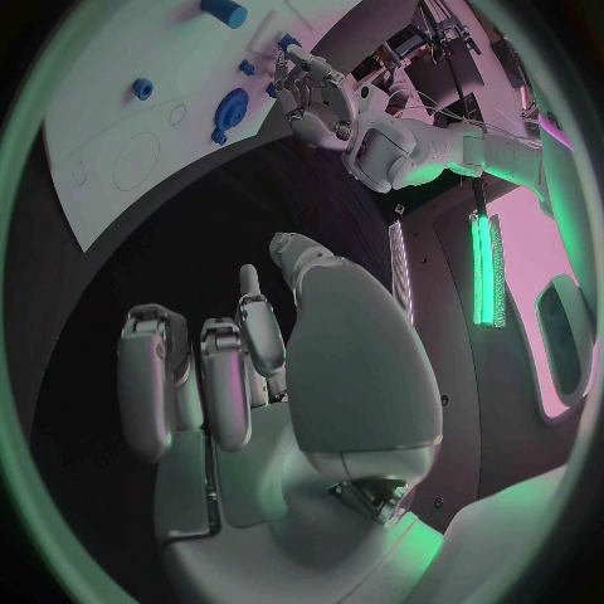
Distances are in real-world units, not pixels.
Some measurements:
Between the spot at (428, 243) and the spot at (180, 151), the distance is 2759 mm.
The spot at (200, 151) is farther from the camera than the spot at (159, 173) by 52 mm.
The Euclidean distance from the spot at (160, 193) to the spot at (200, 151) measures 87 mm.
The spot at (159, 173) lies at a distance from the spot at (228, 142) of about 165 mm.
